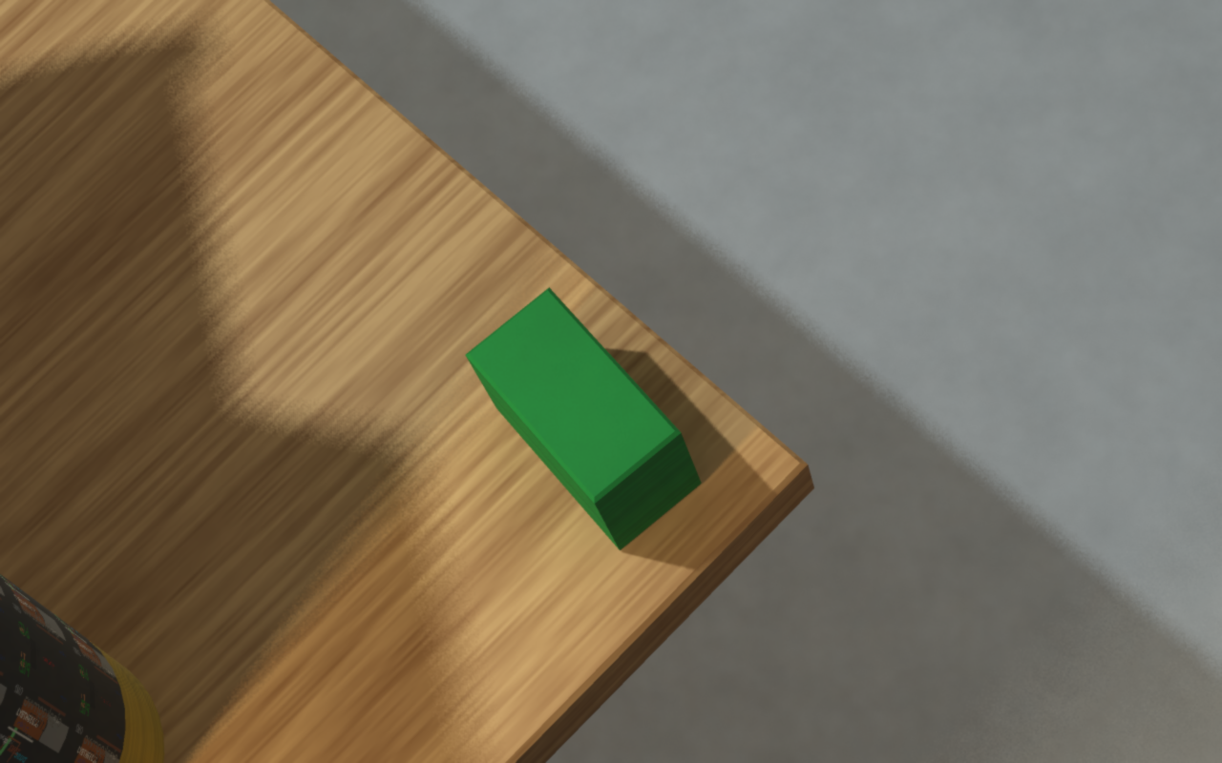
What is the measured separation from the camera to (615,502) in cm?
82.5

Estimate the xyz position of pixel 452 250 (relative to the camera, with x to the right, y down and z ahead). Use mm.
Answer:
(-62, -51, 922)

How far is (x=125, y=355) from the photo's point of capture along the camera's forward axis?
93.0 centimetres

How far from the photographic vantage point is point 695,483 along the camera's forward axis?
0.86 meters

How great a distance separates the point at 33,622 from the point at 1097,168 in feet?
4.00

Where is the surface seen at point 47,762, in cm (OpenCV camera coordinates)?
(-18.5, 12.5, 77.3)

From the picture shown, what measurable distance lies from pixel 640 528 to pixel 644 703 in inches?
34.66

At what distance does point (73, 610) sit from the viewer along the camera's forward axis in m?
0.89

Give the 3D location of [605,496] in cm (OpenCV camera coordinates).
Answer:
(-0.2, 4.0, 81.6)

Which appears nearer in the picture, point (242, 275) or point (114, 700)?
point (114, 700)

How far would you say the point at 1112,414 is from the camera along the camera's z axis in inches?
68.61

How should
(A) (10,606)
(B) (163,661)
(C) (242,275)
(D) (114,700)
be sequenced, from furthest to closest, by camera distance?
(C) (242,275) → (B) (163,661) → (D) (114,700) → (A) (10,606)

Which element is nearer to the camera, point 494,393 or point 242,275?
point 494,393

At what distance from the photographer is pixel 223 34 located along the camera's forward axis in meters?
0.98

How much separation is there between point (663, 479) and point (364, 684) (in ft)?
0.44

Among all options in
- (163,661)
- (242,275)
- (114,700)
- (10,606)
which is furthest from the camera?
(242,275)

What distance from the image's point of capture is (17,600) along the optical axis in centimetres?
75.9

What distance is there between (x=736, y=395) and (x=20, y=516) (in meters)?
0.95

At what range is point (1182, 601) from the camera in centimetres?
168.1

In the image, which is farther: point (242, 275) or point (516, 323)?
point (242, 275)

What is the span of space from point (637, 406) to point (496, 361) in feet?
0.18

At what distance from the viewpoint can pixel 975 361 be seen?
69.96 inches

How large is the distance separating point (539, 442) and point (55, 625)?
176 millimetres
